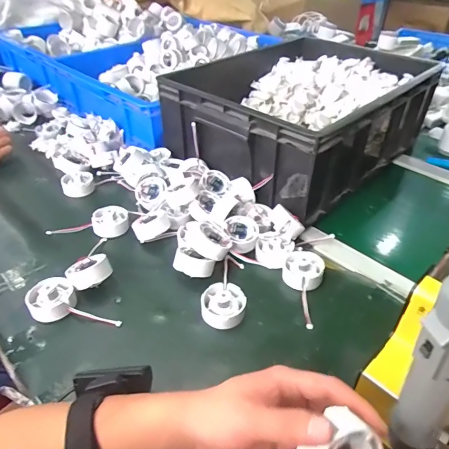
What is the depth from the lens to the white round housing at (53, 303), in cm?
47.7
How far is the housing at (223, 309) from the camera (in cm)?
47.3
